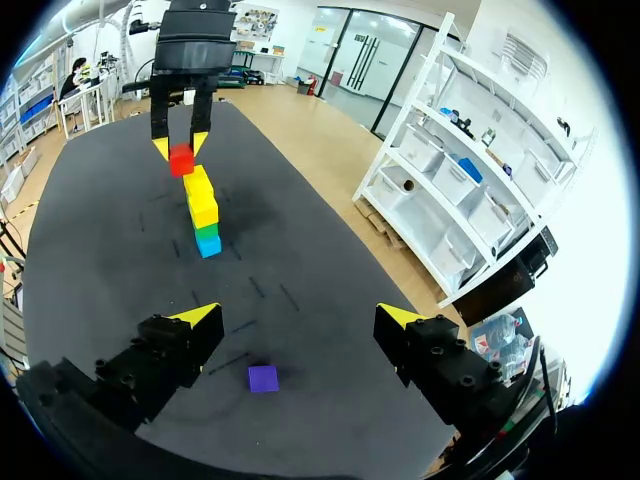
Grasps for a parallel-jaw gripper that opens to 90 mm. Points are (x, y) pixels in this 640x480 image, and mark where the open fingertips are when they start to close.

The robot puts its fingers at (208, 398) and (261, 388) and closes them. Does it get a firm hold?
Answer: No

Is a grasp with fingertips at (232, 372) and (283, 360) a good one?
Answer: Yes

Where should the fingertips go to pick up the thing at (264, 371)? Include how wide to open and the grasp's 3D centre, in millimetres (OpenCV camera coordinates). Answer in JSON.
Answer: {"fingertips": [[238, 379], [282, 377]], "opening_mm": 52, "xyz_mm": [-53, 169, 198]}

